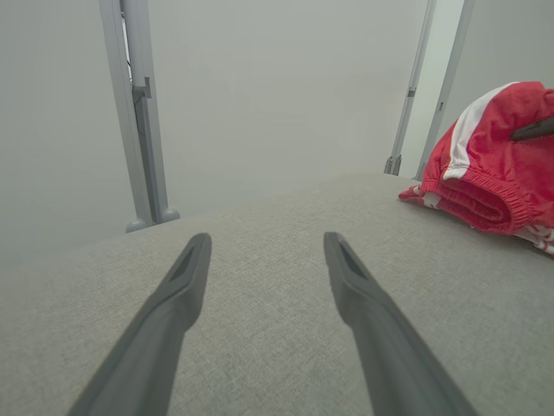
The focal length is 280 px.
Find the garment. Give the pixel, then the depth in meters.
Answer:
[526,174], 0.272 meters

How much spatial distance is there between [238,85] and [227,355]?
0.552 m

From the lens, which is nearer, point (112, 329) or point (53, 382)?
point (53, 382)

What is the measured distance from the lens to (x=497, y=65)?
33.42 inches

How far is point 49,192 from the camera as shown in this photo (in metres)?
0.420

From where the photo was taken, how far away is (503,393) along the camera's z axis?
0.150m

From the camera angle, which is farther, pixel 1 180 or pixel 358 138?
pixel 358 138

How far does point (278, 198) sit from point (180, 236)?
0.144 m

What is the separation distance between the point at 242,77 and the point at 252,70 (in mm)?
28

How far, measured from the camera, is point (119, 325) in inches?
6.69

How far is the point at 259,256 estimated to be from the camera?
0.793 feet

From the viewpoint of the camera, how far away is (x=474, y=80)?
899mm

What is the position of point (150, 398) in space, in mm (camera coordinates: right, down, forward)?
(-25, 39, 56)

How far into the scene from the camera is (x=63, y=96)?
0.394 metres

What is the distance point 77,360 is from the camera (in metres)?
0.148

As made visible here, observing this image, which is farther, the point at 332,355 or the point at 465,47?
the point at 465,47

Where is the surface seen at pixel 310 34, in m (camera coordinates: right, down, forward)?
(0.076, -0.400, 0.642)

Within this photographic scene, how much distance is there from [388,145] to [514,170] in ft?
2.531
